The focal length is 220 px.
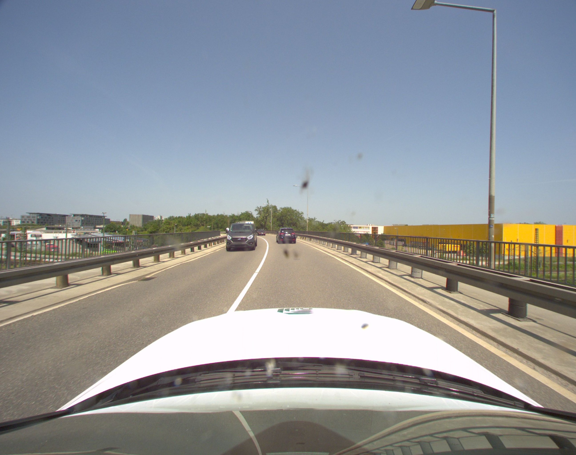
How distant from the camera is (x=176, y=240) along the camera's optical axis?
17.2 metres

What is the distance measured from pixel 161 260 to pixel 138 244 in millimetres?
3680

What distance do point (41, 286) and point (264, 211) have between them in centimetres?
6614

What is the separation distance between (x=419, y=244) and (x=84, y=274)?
13.1 meters

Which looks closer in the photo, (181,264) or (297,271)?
(297,271)

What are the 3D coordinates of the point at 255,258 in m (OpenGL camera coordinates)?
(-1.89, -1.64, -11.02)

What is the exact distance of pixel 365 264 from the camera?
8.40 m

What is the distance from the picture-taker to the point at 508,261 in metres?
6.13

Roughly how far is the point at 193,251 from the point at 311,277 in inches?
378

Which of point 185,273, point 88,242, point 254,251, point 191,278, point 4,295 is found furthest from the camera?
point 254,251

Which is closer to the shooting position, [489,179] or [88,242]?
[489,179]

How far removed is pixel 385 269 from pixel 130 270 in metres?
8.90

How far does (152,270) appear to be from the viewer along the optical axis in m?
7.95

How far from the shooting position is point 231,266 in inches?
346

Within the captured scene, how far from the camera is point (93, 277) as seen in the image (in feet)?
21.7

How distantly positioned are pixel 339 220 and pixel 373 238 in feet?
202

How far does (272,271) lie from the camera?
7581 millimetres

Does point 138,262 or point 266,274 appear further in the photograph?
point 138,262

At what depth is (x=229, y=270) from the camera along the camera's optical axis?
803 cm

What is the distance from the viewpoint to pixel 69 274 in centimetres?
531

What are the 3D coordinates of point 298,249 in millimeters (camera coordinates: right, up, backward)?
(465, -1646, -15242)

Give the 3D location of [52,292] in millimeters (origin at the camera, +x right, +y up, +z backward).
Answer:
(-5662, -1545, -5094)

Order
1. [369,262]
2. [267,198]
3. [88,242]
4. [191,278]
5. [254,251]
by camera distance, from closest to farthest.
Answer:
1. [191,278]
2. [369,262]
3. [88,242]
4. [254,251]
5. [267,198]
